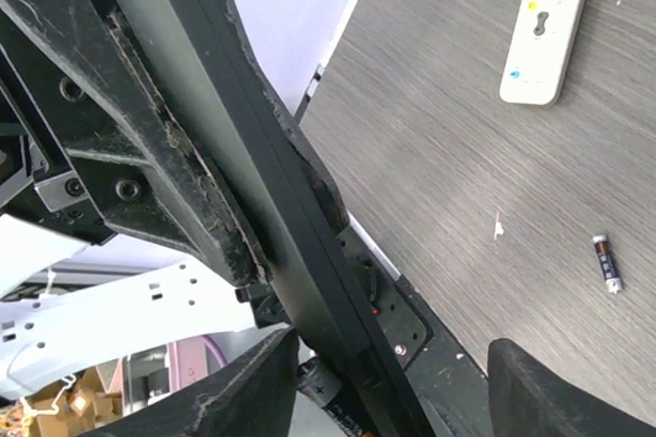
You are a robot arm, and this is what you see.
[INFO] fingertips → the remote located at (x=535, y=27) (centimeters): 35
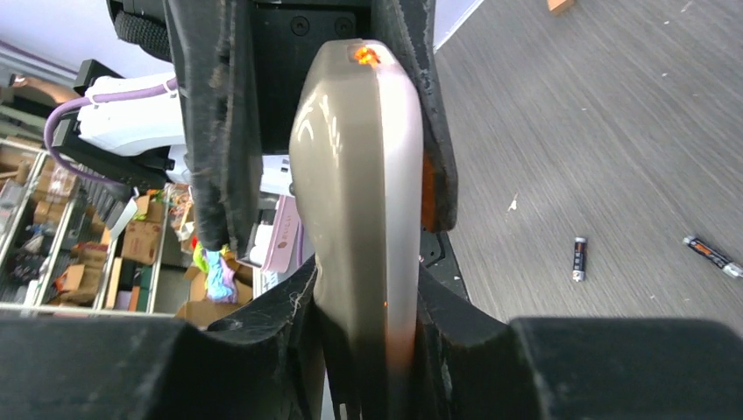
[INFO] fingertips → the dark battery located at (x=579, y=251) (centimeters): 30
